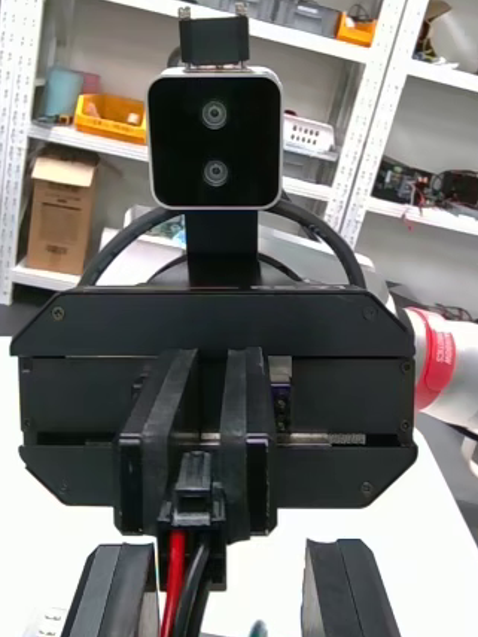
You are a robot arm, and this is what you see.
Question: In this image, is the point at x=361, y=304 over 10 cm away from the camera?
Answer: Yes.

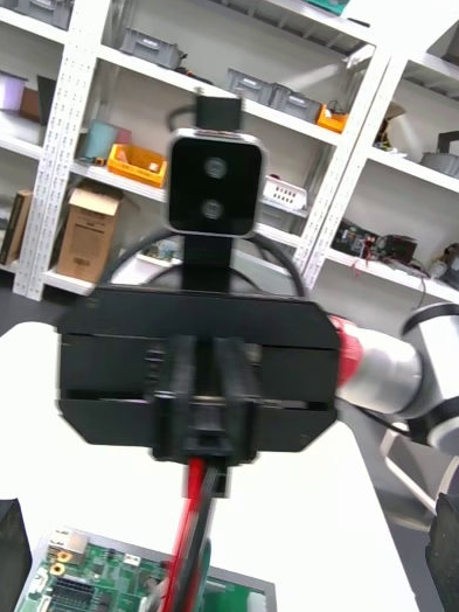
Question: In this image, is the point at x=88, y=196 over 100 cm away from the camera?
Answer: Yes.

